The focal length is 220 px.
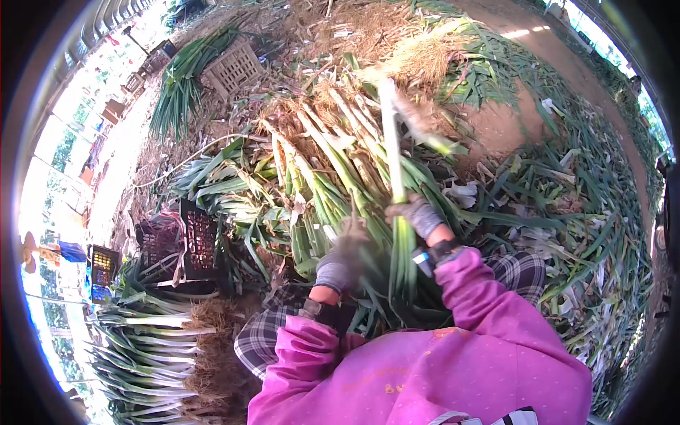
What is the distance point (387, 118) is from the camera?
0.50 m

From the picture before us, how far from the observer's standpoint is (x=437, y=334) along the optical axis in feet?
0.98

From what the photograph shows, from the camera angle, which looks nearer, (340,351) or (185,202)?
(340,351)

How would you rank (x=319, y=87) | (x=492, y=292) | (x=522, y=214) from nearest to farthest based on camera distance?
(x=492, y=292) → (x=319, y=87) → (x=522, y=214)

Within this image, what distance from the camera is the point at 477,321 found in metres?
0.29

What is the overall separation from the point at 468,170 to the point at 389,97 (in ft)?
1.82

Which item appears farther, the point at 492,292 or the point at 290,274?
the point at 290,274

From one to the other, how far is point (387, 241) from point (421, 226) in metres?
0.16

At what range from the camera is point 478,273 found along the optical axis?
13.32 inches

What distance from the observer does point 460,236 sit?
0.67m

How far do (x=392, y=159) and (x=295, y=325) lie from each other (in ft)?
1.32

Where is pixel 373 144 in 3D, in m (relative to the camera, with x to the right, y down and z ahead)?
(0.073, -0.232, 0.650)

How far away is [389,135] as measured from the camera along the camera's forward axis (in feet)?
1.61

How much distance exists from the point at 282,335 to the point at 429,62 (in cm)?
101.0

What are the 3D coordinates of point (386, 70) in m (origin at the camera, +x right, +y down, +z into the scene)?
(0.160, -0.660, 0.792)

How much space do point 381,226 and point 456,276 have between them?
0.29 metres

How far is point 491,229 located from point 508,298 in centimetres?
62.3

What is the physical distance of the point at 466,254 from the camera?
14.26 inches

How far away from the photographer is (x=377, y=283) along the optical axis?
559mm

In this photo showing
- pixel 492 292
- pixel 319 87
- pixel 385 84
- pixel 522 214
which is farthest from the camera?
pixel 522 214

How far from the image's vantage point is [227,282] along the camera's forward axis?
84.6 centimetres

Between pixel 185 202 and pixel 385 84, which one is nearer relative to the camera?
pixel 385 84

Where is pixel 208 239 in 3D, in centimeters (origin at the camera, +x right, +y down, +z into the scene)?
(-63.0, 8.8, 81.9)
